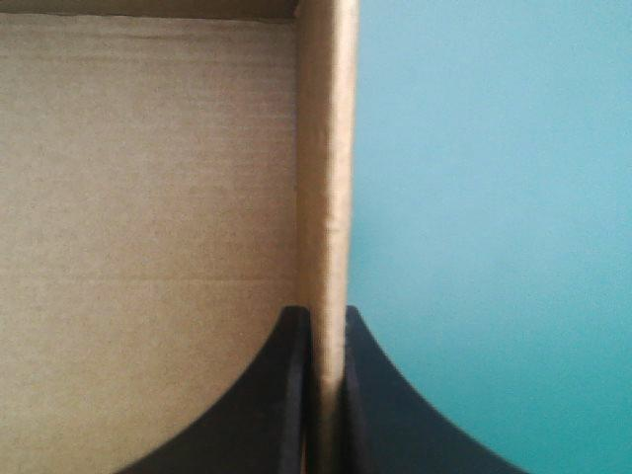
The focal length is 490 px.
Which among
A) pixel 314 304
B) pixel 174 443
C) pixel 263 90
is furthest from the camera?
pixel 263 90

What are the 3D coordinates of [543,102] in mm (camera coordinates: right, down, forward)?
(101, -50, 218)

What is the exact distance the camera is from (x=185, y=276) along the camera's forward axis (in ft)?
0.579

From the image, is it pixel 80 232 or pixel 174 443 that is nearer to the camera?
pixel 174 443

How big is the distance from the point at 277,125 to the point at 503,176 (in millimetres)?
109

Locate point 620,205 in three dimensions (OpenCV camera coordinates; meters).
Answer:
(0.142, -0.004, 0.228)

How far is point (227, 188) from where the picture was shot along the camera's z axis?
0.567 feet

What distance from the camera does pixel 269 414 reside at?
0.074m

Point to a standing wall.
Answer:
(326, 148)

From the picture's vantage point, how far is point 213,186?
172 mm

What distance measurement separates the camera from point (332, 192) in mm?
87

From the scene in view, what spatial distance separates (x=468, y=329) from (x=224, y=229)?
0.124 metres

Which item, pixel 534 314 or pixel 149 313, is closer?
pixel 149 313

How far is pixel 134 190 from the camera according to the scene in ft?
0.554

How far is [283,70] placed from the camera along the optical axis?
16.7cm

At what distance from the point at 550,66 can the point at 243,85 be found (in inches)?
5.46

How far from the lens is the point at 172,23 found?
6.37 inches
